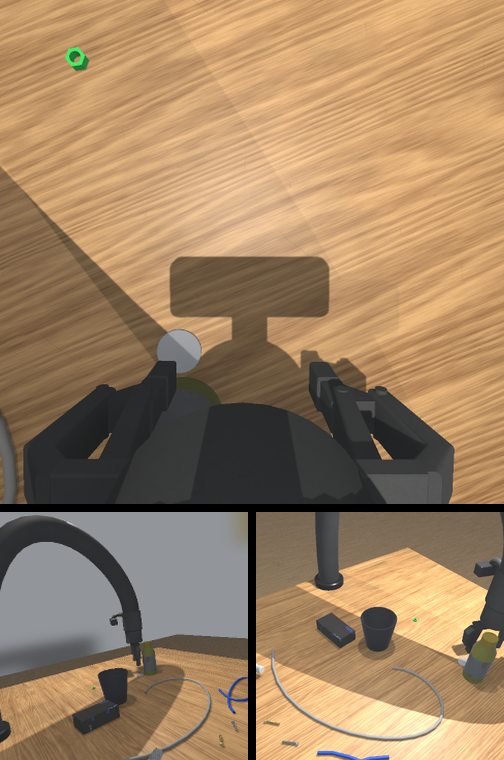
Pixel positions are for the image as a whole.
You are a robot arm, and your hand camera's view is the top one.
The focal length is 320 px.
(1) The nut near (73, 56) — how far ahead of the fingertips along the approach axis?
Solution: 0.036 meters
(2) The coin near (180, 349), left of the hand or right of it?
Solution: left
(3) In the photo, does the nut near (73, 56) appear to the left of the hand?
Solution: yes
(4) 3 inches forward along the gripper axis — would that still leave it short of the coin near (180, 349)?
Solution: no
